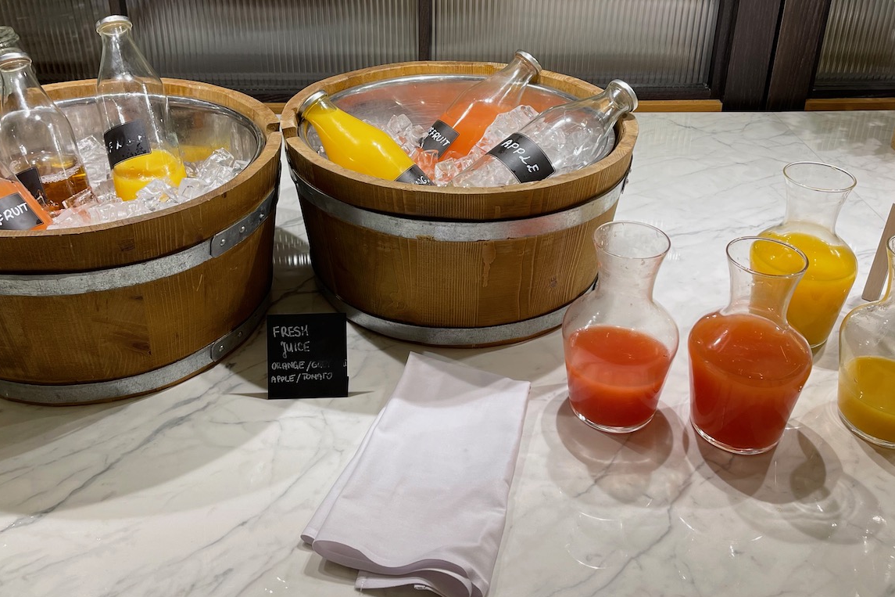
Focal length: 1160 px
**Question:** Let me know the depth of the glass juice bottle located at (748,353). Reply in plain English.
**Answer:** Looks like 931 millimetres.

**Question:** What's farther from the viewpoint: the orange juice bottle located at (135,113) or the wooden bucket located at (96,273)? Reply in plain English.
**Answer:** I think the orange juice bottle.

**Question:** Of the two, the folded white napkin located at (428,483) and the bottle with black label located at (555,140), which one is farther back? Reply in plain English.
**Answer:** My answer is the bottle with black label.

**Question:** Please tell me the depth of the surface at (517,335) as seen from the camera. Reply in plain English.
**Answer:** Estimated at 1084 millimetres.

**Question:** Please tell me the depth of the surface at (828,297) as seen from the camera. Reply in plain English.
**Answer:** 1029 millimetres or so.

